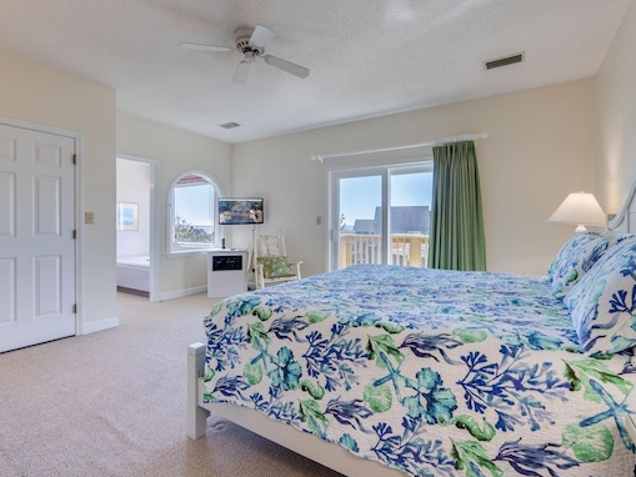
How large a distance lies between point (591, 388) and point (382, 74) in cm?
285

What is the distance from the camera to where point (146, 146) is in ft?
14.8

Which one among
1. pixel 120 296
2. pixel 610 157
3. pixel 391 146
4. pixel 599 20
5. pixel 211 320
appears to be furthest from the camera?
pixel 120 296

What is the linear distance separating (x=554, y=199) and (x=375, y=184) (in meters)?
2.02

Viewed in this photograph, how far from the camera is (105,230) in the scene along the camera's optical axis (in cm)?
352

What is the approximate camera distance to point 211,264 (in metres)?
4.90

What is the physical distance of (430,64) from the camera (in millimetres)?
2738

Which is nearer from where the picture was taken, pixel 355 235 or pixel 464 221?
pixel 464 221

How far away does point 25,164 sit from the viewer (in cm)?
297

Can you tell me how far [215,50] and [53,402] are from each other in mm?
2463

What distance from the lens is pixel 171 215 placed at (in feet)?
16.1

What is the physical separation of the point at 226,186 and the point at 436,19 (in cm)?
424

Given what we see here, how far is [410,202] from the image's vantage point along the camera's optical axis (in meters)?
4.10

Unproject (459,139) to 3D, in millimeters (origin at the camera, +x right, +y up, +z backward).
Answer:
(1572, 1104, -3525)

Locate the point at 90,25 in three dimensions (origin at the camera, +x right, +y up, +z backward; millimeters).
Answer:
(-1587, 1498, -2345)

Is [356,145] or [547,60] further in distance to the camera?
[356,145]

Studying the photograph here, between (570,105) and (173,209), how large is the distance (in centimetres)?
507

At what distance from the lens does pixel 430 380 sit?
1.07 m

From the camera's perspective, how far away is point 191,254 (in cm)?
518

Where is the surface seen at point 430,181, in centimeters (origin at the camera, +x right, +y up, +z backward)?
(139, 70, -394)

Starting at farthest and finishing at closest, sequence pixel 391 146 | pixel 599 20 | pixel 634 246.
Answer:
pixel 391 146
pixel 599 20
pixel 634 246

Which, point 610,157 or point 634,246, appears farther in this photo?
point 610,157

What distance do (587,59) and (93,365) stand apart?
4.68 metres
